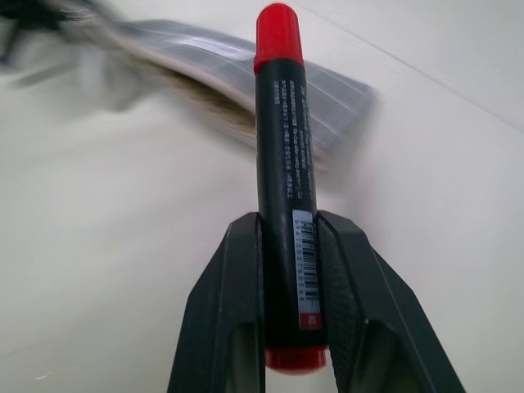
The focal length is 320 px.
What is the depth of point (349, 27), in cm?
34.3
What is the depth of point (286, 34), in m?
0.11
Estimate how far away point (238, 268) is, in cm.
6.6
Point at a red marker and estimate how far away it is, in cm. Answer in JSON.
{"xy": [295, 333], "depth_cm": 7.4}
